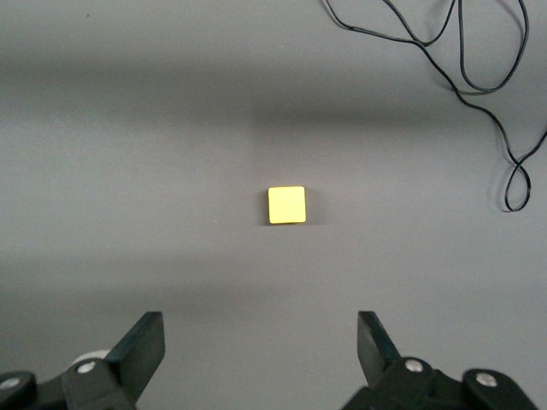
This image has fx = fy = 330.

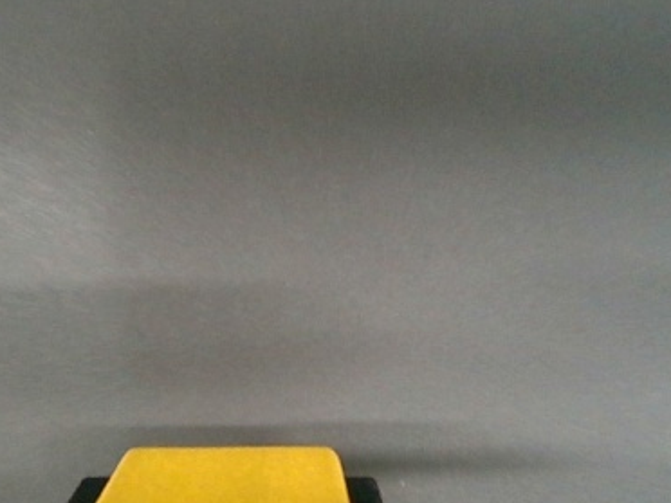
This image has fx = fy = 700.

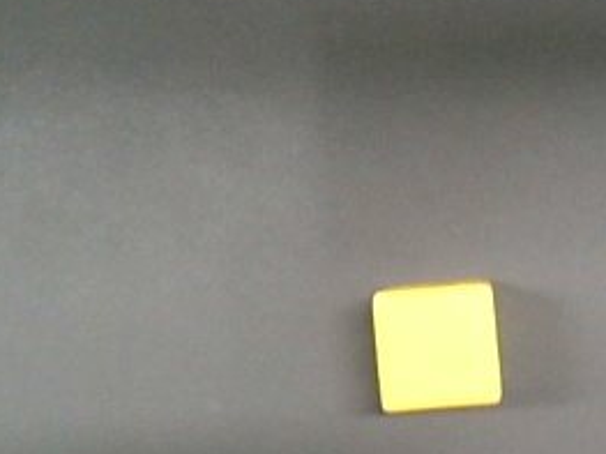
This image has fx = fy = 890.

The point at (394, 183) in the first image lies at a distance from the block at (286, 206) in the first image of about 178 millimeters.
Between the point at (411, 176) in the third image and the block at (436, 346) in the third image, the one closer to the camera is the block at (436, 346) in the third image.
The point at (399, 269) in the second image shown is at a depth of 206 millimeters.
